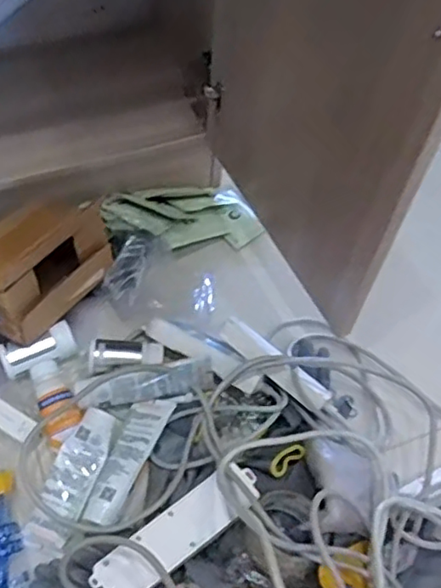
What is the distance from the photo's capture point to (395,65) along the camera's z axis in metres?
0.517

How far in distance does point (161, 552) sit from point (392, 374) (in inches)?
15.68

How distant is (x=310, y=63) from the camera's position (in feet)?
2.035

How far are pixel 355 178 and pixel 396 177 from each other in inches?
2.54

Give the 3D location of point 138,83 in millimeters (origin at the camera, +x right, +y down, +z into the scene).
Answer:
(-132, -340, 1004)

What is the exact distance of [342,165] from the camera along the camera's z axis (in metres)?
0.653

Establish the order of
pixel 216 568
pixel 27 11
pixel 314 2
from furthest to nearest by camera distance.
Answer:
pixel 27 11, pixel 216 568, pixel 314 2

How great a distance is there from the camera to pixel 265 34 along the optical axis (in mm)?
657

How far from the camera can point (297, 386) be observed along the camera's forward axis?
0.771m

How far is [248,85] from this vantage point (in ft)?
2.408

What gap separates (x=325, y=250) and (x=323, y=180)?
0.089m

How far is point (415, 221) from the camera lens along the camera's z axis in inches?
39.73

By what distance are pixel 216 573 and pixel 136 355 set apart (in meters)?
0.279

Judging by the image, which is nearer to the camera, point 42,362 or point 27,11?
point 42,362

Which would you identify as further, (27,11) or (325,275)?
(27,11)

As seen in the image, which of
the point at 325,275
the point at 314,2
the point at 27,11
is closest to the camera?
the point at 314,2

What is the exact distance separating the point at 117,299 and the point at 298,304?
271 millimetres

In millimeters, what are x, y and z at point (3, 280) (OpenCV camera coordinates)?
(-263, -16, 744)

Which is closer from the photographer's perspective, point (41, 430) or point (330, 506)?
point (330, 506)

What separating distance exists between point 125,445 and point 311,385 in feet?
0.808

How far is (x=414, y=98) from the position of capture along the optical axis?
0.512 meters

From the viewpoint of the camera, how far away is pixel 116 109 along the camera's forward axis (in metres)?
1.004

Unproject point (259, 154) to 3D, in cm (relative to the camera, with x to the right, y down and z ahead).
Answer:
(4.8, -17.4, 77.6)
